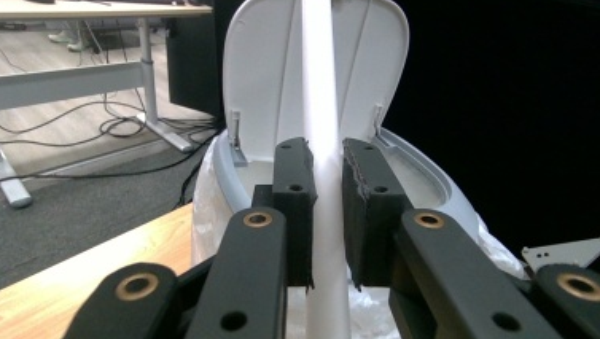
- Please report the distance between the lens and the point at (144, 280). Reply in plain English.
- Around 2.4 inches.
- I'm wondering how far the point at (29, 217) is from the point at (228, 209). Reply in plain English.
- About 57.4 inches.
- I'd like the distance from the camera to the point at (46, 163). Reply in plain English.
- Maybe 62.7 inches.
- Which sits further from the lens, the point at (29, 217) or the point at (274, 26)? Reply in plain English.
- The point at (29, 217) lies farther out.
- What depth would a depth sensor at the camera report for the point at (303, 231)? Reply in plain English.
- Depth: 3.4 inches.
